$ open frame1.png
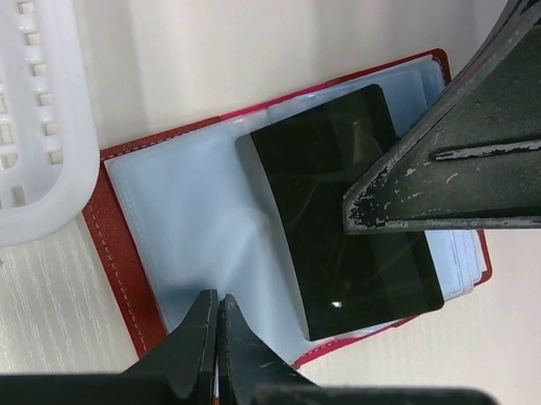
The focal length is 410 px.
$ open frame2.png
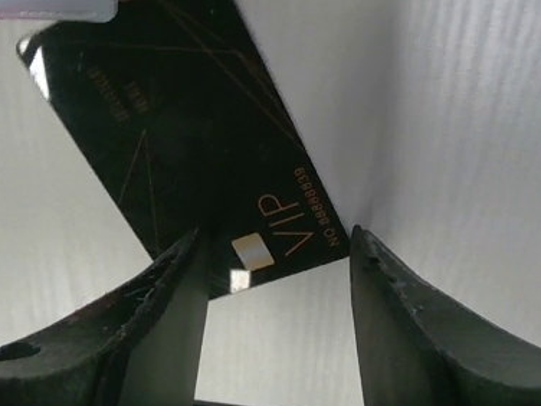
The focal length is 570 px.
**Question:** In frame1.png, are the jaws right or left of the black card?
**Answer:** Left.

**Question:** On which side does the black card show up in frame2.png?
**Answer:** Left.

